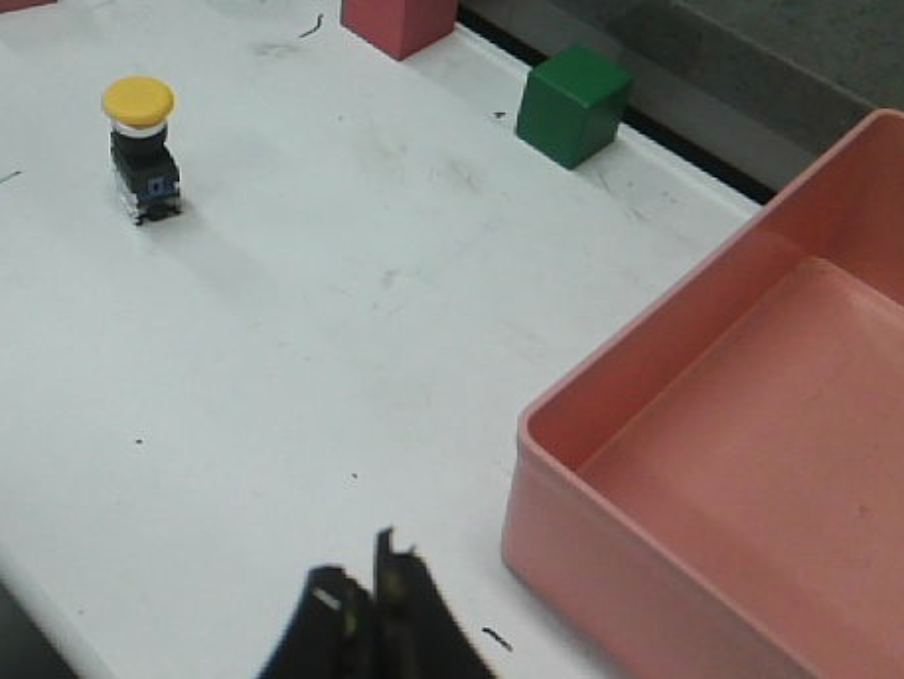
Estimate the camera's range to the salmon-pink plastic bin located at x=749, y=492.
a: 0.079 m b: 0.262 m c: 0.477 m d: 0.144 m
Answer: c
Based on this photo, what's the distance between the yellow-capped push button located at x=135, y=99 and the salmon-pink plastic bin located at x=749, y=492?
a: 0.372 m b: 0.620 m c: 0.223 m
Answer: a
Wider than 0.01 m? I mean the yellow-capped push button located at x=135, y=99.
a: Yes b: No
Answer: a
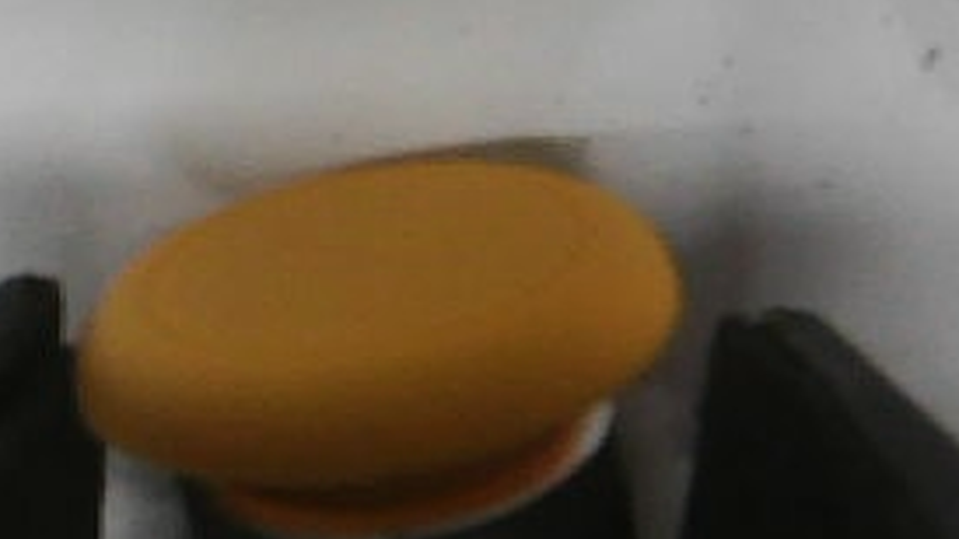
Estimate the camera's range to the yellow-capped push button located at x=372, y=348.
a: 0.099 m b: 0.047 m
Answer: a
